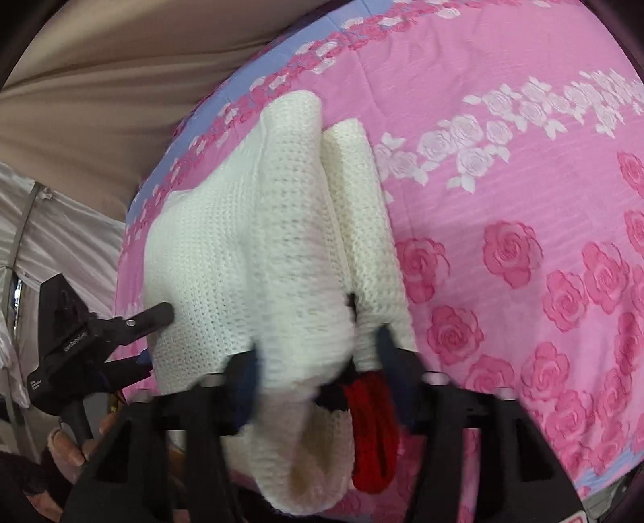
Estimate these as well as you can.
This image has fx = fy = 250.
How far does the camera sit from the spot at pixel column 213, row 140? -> roughly 0.363 meters
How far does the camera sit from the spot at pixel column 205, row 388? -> roughly 0.076 meters
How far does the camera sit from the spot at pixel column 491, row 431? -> roughly 0.055 meters
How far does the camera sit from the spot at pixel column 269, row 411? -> roughly 0.103 meters
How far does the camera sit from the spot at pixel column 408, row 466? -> roughly 0.113 meters
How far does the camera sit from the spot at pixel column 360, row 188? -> roughly 0.154 meters
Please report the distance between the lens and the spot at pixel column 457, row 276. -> roughly 0.130 meters
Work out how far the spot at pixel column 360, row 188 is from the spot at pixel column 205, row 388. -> roughly 0.140 meters
